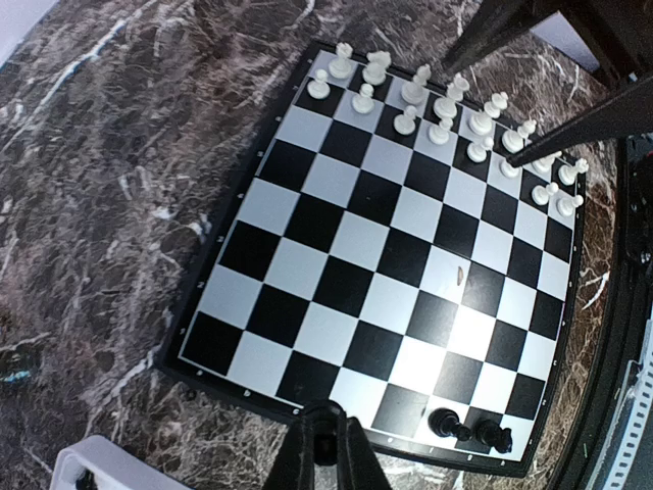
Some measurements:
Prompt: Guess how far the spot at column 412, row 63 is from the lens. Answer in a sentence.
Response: The spot at column 412, row 63 sits 11.3 inches from the camera.

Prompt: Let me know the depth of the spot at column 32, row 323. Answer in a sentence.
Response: Looking through the camera, the spot at column 32, row 323 is about 8.1 inches away.

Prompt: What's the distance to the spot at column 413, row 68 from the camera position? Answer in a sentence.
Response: Judging by eye, the spot at column 413, row 68 is 11.2 inches from the camera.

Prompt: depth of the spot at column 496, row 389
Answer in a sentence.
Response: The camera sees the spot at column 496, row 389 at a depth of 8.2 inches.

